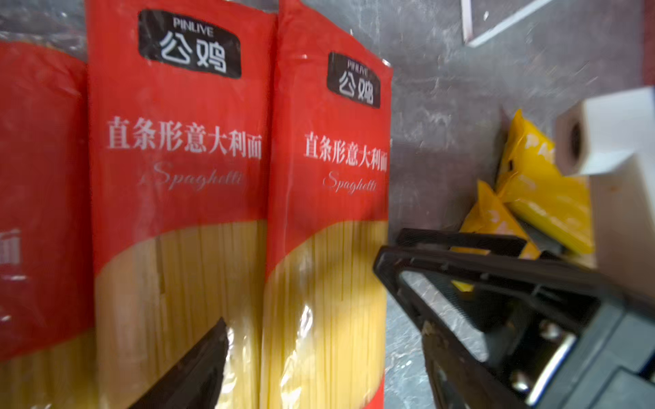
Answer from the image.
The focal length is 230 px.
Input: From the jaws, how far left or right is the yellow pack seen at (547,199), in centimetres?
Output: right: 22.1 centimetres
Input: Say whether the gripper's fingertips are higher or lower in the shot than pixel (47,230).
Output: lower
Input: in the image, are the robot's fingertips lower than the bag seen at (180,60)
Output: yes
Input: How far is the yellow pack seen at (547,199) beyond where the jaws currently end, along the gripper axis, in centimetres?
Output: 14.0 centimetres
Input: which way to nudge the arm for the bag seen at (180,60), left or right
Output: left
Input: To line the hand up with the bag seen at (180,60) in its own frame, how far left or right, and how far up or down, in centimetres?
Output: left: 6.1 centimetres, then up: 9.5 centimetres
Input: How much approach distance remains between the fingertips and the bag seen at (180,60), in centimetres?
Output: 5.3 centimetres
